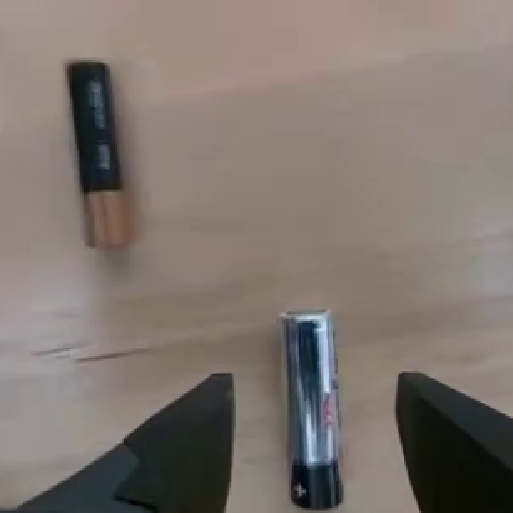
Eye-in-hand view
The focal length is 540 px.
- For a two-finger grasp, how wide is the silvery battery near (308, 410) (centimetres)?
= 1.2
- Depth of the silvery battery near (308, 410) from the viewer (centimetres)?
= 13.3
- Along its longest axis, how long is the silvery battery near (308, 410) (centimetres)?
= 5.0
